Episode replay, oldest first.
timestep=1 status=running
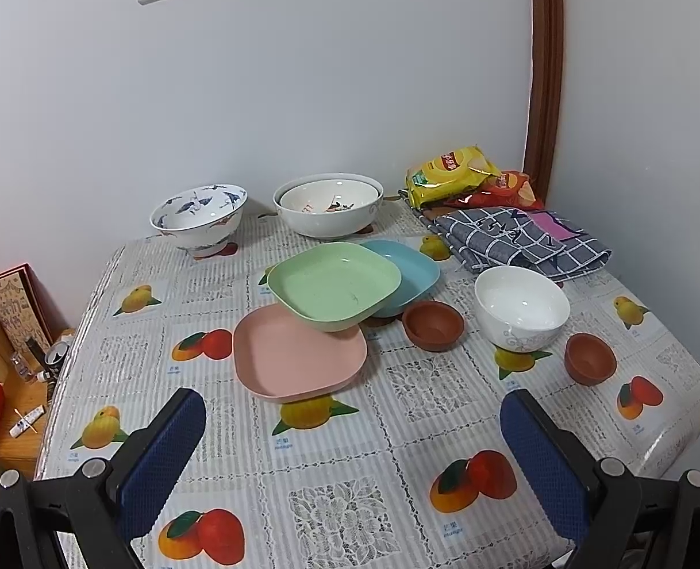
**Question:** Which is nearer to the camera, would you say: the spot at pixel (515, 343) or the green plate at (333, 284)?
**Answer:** spot at pixel (515, 343)

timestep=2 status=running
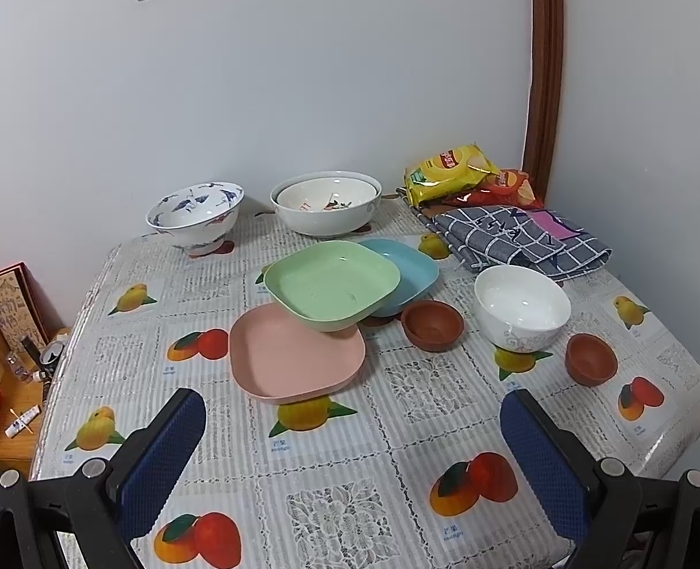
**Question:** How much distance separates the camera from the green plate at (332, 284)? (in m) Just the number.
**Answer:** 0.441

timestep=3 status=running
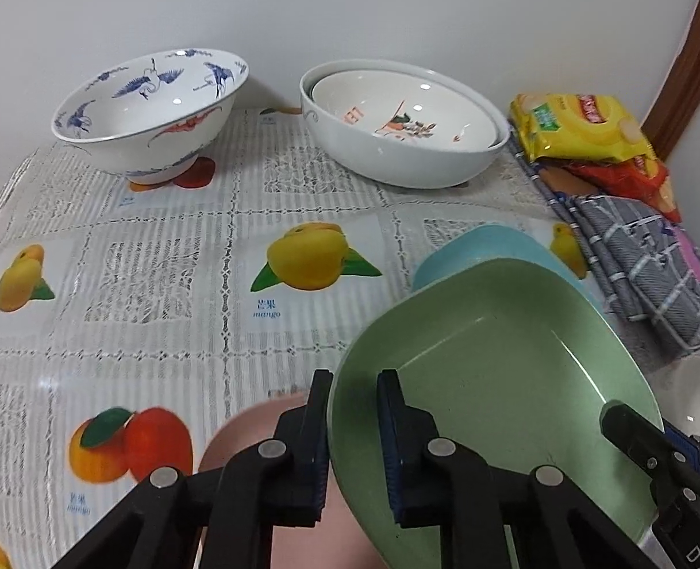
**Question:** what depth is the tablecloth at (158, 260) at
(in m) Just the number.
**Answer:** 0.226

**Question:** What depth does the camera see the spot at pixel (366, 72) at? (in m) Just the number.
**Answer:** 0.334

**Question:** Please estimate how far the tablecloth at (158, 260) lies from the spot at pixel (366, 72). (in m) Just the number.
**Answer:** 0.283

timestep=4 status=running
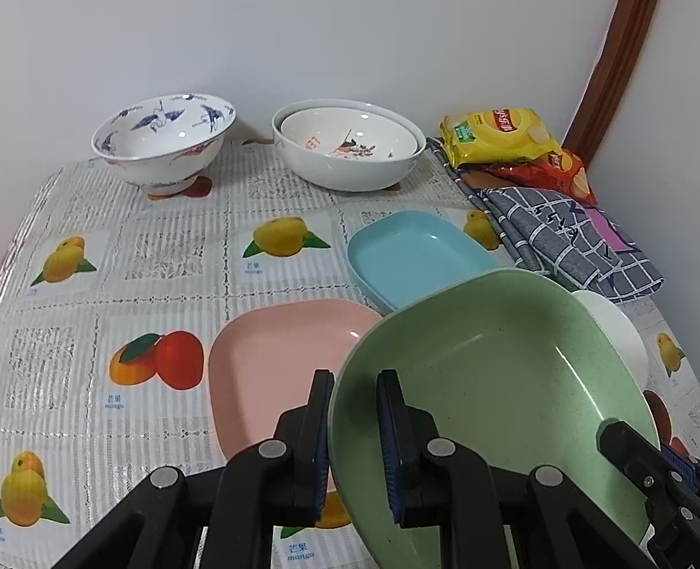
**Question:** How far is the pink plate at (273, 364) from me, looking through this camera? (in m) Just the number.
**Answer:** 0.259

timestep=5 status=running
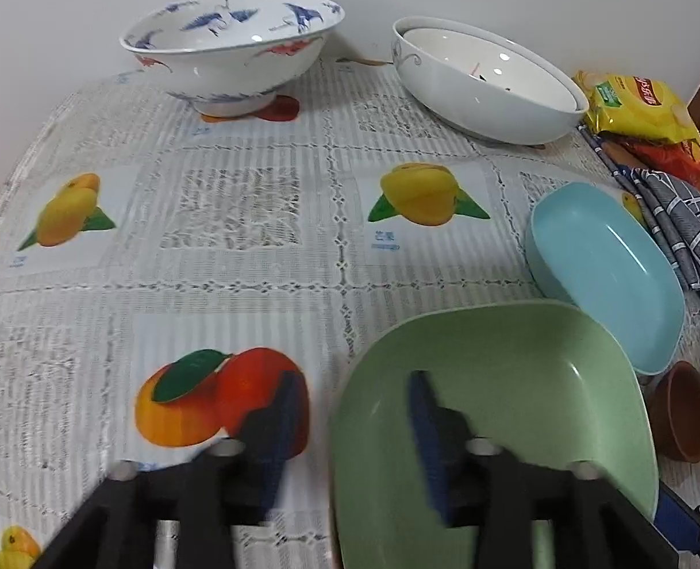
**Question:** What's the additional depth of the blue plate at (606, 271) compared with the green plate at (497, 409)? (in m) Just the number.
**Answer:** 0.068

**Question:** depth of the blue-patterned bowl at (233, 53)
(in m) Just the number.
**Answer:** 0.172

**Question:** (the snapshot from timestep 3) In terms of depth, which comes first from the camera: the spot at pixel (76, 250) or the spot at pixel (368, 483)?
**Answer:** spot at pixel (368, 483)

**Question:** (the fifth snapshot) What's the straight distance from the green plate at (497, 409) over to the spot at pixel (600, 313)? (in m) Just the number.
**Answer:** 0.119

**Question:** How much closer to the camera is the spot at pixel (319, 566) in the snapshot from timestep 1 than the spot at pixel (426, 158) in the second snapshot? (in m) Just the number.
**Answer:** 0.519

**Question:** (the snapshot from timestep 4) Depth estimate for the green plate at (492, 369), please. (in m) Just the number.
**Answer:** 0.148

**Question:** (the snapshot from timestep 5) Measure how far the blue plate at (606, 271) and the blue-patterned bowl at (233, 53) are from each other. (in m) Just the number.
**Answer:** 0.296

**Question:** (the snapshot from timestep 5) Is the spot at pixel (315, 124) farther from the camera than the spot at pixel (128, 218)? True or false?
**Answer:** True

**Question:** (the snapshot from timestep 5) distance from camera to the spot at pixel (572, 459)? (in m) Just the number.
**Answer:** 0.136

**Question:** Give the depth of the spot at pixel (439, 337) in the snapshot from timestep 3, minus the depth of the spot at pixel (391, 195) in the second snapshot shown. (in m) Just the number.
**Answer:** -0.600

